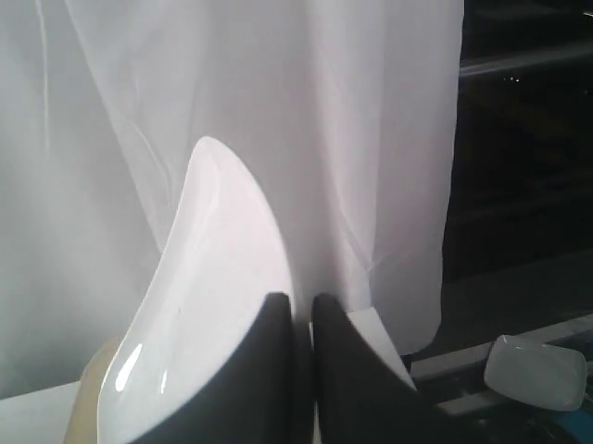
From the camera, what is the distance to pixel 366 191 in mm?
621

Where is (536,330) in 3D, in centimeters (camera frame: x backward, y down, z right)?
(-138.4, 37.5, 72.5)

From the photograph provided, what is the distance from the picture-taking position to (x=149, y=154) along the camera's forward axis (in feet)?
1.791

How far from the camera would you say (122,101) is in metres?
0.510

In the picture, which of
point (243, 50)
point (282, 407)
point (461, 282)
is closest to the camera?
point (282, 407)

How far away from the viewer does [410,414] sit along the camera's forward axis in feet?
0.208

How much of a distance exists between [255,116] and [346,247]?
24.0 cm

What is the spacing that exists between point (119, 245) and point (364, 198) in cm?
33.1

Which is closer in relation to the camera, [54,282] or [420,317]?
[54,282]

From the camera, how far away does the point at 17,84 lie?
0.477 m

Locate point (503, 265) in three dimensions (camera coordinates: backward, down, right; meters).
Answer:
(-1.688, 0.217, 0.767)

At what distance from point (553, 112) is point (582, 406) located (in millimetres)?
927

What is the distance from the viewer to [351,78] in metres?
0.540

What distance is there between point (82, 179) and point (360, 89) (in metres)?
0.347

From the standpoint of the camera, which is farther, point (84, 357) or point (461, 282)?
point (461, 282)

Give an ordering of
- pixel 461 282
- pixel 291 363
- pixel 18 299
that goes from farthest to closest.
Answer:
pixel 461 282, pixel 18 299, pixel 291 363

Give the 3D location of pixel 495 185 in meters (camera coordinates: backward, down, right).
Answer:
(-1.650, -0.074, 0.721)

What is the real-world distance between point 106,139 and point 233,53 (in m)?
0.176

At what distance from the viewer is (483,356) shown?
126.9 cm

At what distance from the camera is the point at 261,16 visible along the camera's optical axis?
503 mm

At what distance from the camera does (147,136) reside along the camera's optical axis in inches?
21.04

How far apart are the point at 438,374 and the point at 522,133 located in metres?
0.859

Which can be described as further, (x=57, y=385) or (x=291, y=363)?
(x=57, y=385)
